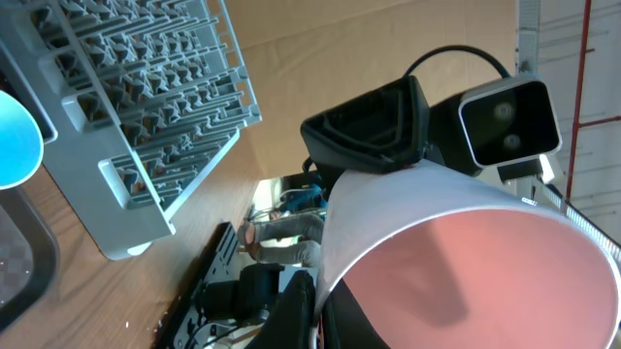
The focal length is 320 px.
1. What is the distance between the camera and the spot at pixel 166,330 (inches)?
18.4
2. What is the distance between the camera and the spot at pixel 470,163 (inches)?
7.5
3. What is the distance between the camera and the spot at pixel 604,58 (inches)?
104.2
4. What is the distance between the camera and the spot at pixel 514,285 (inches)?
4.5
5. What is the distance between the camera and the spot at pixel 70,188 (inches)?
13.7
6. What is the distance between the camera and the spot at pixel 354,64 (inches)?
34.2
